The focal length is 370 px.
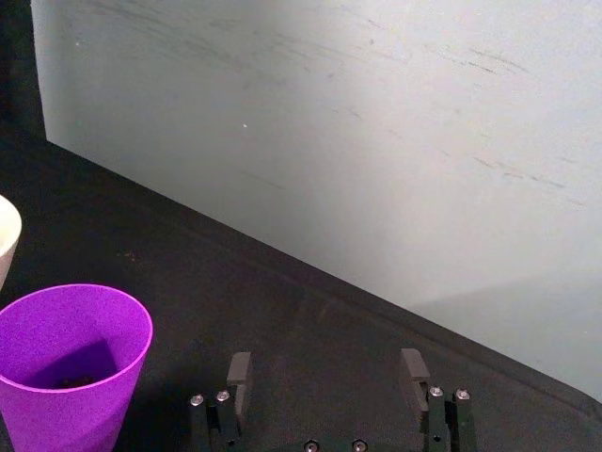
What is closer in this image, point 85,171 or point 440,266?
point 85,171

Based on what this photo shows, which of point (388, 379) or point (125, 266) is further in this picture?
point (125, 266)

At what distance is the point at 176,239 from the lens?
0.387 meters

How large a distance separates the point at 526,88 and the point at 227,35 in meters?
0.502

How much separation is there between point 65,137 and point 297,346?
2.764 ft

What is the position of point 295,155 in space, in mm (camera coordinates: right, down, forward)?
(-8, -134, 702)

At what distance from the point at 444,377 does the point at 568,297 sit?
450 millimetres

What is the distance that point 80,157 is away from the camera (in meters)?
0.477

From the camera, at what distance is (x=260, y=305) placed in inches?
13.46

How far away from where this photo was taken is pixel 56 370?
200 millimetres

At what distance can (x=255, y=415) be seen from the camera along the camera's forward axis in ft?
0.822

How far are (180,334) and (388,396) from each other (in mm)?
174

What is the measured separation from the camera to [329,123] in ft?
2.165

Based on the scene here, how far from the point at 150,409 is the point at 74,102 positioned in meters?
0.816

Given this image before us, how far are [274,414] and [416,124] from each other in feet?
1.686

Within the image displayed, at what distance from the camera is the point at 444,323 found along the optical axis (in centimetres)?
73.3

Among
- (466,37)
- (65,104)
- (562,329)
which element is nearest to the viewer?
(466,37)

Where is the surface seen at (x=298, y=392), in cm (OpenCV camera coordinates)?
(-0.1, 12.4, 27.6)

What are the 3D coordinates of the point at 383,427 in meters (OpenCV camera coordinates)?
(0.061, 0.149, 0.272)

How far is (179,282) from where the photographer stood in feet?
1.102

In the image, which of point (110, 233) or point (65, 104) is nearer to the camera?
point (110, 233)

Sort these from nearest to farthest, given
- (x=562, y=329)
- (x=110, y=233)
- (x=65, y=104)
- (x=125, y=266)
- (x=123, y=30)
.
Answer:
(x=125, y=266)
(x=110, y=233)
(x=562, y=329)
(x=123, y=30)
(x=65, y=104)

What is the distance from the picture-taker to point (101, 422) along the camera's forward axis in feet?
0.531
